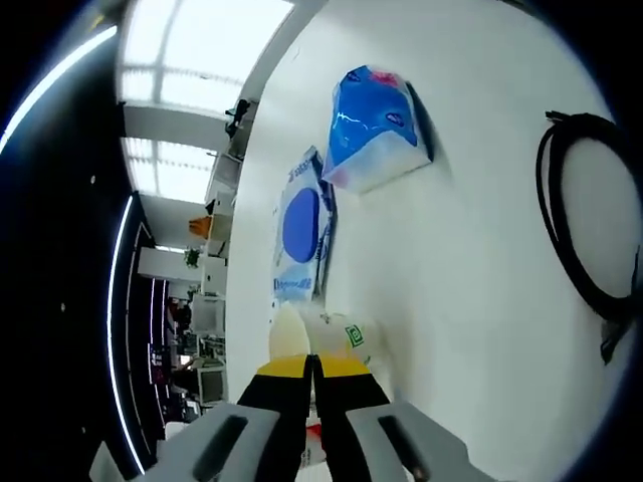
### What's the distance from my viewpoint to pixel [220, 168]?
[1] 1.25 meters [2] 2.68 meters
2

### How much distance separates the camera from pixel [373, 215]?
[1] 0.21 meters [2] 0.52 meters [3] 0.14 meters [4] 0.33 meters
1

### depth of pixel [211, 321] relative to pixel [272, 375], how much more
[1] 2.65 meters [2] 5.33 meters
1

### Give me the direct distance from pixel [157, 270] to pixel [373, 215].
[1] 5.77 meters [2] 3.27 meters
1

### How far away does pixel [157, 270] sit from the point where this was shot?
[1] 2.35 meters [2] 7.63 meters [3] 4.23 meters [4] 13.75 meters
3

